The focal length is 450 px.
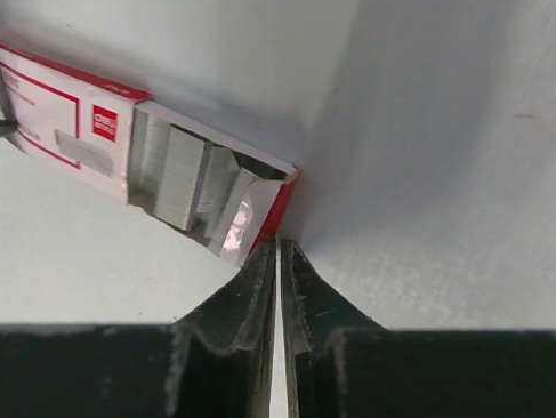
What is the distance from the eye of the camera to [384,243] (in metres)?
0.13

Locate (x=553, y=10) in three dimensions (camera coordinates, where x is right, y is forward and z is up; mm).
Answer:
(57, 90, 41)

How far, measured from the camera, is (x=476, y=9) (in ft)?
0.31

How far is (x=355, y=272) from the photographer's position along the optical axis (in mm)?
141

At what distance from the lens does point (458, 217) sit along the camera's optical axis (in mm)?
119

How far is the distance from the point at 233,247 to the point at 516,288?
8.4cm

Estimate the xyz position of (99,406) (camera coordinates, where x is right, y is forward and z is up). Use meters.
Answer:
(-0.012, 0.031, -0.014)

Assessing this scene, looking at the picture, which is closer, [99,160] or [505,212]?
[505,212]

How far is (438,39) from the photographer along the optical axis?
0.10 metres

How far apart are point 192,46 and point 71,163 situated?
62 millimetres

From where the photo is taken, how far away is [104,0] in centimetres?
13.1

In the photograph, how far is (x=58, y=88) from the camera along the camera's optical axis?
5.50 inches

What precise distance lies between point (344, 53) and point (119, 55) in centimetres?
7.2

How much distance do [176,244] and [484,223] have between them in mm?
106

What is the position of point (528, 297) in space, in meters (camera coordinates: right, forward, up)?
(0.069, 0.122, -0.024)

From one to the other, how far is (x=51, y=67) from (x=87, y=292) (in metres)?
0.11

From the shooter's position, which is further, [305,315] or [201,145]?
[201,145]

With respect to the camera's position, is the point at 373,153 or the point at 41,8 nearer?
the point at 373,153

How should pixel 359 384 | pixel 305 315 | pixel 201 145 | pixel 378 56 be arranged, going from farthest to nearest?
pixel 201 145 > pixel 378 56 > pixel 305 315 > pixel 359 384

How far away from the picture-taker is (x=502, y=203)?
113 millimetres

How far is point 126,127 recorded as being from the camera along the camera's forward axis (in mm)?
136

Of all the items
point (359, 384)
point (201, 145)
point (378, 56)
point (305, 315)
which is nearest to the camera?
point (359, 384)
